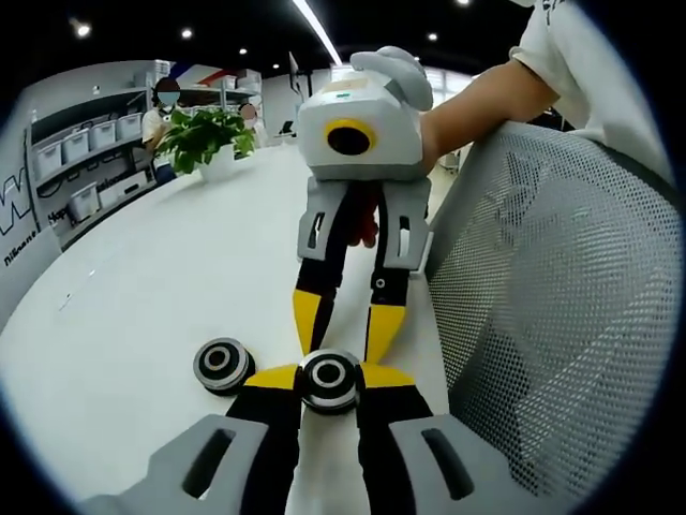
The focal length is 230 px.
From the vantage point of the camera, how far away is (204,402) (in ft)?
0.377

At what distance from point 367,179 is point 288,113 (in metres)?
5.710

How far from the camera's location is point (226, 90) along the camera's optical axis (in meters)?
2.382

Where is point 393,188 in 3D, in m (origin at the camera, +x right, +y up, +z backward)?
(0.036, 0.048, -0.140)

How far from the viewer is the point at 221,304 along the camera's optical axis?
19.8cm

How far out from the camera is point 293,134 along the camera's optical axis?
174.7cm

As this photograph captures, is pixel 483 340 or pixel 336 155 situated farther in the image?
pixel 483 340

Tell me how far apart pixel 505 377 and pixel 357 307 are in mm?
136

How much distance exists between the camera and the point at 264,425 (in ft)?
0.178

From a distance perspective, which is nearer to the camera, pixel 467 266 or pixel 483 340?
pixel 483 340

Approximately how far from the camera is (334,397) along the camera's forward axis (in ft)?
0.362

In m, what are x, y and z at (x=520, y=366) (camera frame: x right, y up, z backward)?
(0.121, -0.070, -0.103)

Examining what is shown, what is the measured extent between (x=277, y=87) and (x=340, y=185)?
5.946 meters

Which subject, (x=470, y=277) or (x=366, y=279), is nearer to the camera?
(x=470, y=277)

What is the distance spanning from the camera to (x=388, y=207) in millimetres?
139

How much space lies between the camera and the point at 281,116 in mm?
4548

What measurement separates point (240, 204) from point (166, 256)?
20.4 cm

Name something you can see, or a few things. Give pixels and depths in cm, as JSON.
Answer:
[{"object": "potted plant", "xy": [204, 134], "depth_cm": 56.2}]
